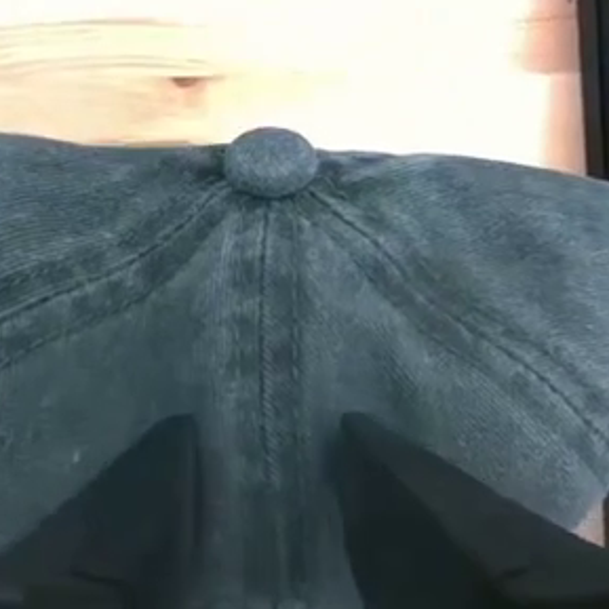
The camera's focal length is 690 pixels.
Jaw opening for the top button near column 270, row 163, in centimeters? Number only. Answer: 1.4
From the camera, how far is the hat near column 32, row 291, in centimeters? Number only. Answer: 9.7
